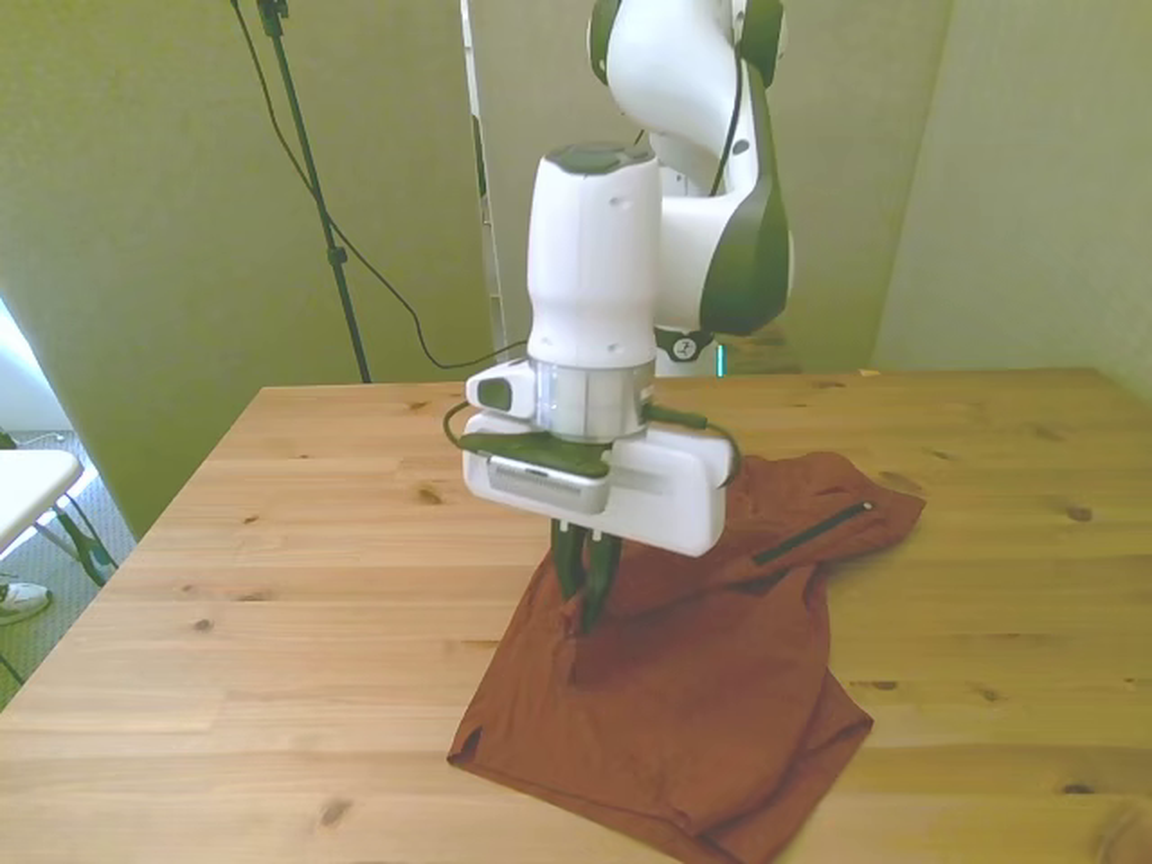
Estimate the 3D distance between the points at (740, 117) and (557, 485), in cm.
31.4
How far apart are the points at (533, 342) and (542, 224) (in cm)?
7.6
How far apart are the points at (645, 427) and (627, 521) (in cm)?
6.7
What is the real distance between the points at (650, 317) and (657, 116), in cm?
26.8
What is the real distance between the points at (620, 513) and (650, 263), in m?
0.17
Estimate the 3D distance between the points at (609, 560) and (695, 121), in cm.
37.5
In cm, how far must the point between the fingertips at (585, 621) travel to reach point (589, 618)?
1.9
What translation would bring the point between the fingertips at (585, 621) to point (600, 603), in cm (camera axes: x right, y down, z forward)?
1.1, -1.9, -1.9
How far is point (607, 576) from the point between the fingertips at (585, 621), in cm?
5.2
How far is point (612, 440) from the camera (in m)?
0.47
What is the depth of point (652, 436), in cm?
46.0
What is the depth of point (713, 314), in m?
0.50
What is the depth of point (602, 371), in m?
0.44
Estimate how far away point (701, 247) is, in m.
0.48
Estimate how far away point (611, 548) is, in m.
0.51
